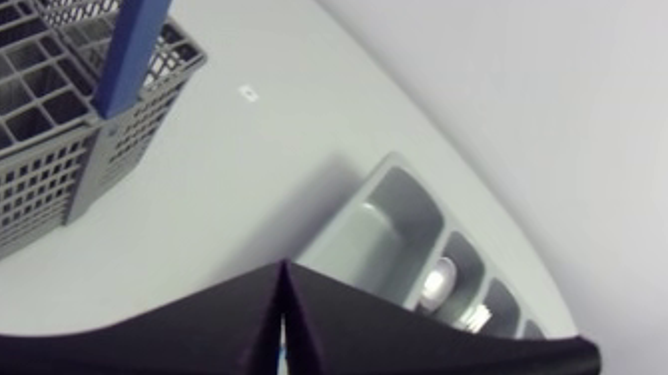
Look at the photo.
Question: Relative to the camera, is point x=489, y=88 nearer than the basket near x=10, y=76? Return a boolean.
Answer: false

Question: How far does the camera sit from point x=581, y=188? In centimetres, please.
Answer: Close to 60 cm.

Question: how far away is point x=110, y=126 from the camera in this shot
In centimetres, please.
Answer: Somewhere near 18 cm.

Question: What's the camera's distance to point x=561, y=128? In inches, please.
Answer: Somewhere near 23 in.

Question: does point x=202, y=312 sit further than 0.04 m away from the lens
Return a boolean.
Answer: true

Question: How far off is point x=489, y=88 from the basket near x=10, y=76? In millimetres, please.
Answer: They're about 577 mm apart.

